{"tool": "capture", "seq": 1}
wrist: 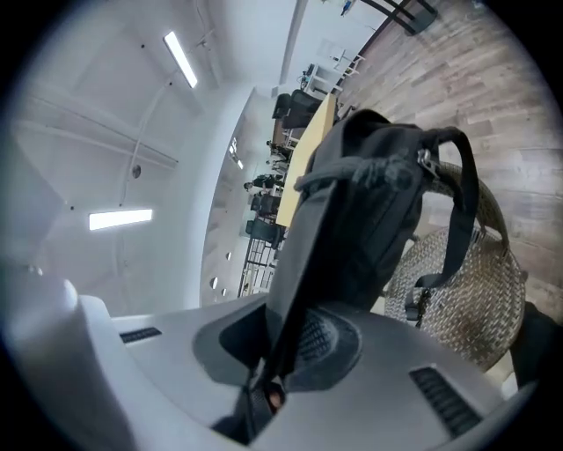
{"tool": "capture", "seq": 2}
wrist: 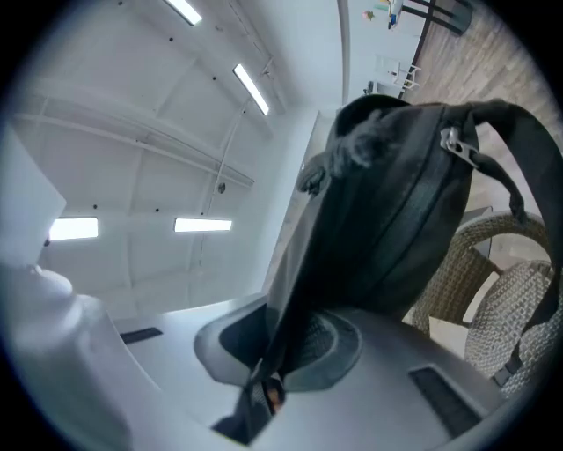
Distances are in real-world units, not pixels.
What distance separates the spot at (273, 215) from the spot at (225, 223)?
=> Straight-line distance, the spot at (273, 215) to the spot at (225, 223): 1.46 meters.
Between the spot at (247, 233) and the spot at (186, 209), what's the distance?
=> The vector from the spot at (247, 233) to the spot at (186, 209) has a length of 1.85 meters.
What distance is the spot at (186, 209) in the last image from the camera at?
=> The range from the camera to the spot at (186, 209) in the last image is 2.36 meters.
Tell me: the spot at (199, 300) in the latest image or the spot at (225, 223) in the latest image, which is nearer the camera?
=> Out of the spot at (199, 300) in the latest image and the spot at (225, 223) in the latest image, closest to the camera is the spot at (225, 223) in the latest image.
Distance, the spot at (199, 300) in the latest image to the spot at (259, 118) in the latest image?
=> The vector from the spot at (199, 300) in the latest image to the spot at (259, 118) in the latest image has a length of 5.60 meters.
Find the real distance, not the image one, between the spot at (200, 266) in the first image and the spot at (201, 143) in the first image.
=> Measured point to point, the spot at (200, 266) in the first image and the spot at (201, 143) in the first image are 3.26 meters apart.
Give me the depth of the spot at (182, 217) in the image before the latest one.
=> Along the camera's viewing axis, the spot at (182, 217) in the image before the latest one is 2.92 meters out.
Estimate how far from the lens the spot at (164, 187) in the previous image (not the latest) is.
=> The spot at (164, 187) in the previous image (not the latest) has a depth from the camera of 2.63 meters.
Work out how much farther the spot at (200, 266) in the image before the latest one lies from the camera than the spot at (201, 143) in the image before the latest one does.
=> The depth of the spot at (200, 266) in the image before the latest one exceeds that of the spot at (201, 143) in the image before the latest one by 0.44 meters.
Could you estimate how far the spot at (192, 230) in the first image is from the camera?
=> The spot at (192, 230) in the first image appears at a camera distance of 3.01 meters.
